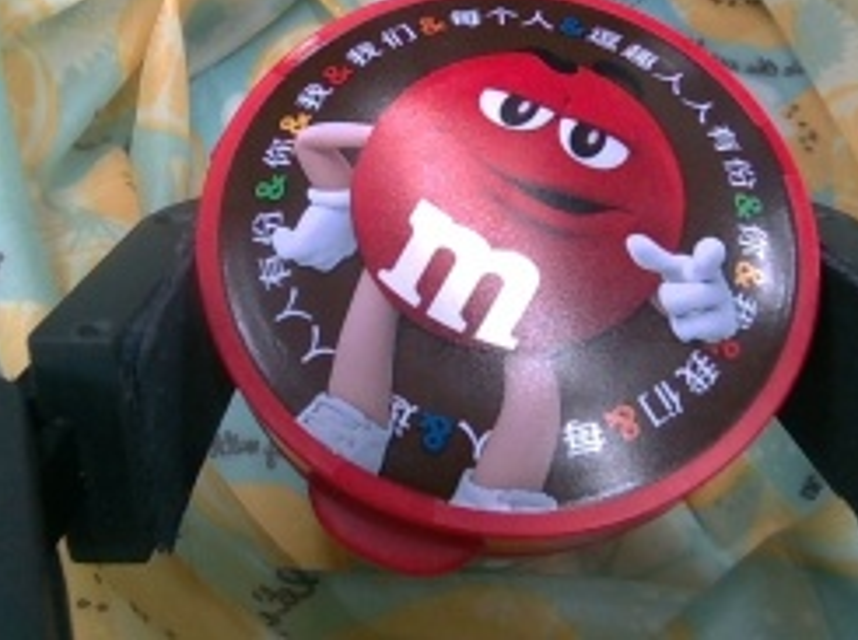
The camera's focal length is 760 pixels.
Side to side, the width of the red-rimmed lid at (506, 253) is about 64 mm.
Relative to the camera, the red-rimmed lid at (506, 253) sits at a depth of 79 mm.
